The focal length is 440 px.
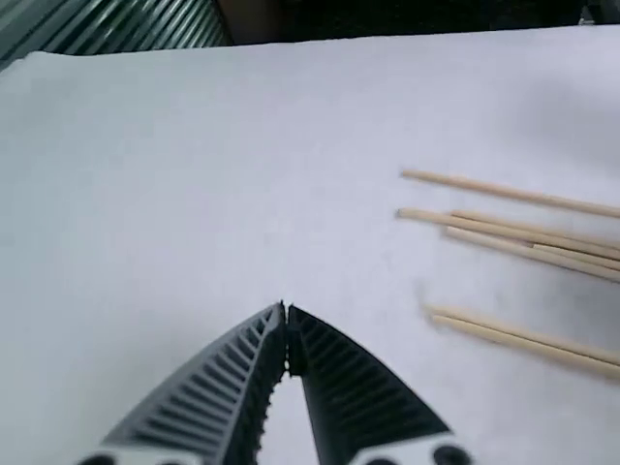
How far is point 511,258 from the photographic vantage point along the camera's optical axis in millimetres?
266

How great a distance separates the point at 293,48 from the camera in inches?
17.81

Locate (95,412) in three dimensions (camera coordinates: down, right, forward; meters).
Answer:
(0.102, -0.123, 0.251)

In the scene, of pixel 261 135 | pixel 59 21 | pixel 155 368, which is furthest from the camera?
pixel 59 21

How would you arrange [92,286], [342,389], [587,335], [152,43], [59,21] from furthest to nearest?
[152,43] > [59,21] > [92,286] > [587,335] > [342,389]

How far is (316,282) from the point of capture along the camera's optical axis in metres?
0.279

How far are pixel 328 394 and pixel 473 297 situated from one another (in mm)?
182

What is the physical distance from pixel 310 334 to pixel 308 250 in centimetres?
17.6

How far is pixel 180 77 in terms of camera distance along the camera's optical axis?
0.455 meters

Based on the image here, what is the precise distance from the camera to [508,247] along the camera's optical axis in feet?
0.887

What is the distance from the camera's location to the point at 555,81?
1.161 ft

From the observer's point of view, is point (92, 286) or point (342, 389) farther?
point (92, 286)

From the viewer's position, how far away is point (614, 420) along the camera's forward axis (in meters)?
0.205

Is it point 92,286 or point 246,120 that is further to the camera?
point 246,120

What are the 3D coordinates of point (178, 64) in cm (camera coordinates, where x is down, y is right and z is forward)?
(-18.2, -14.1, 47.2)

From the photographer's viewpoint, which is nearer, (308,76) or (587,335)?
(587,335)

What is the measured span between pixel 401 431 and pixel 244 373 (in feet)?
0.121

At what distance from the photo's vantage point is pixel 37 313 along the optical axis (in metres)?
0.302

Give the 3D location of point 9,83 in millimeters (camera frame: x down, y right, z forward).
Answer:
(-176, -353, 513)

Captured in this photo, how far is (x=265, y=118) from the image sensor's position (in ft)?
1.280

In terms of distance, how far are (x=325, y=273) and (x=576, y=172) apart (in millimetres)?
183

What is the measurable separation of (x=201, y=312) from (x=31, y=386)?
0.111 meters

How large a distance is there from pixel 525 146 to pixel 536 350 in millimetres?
156
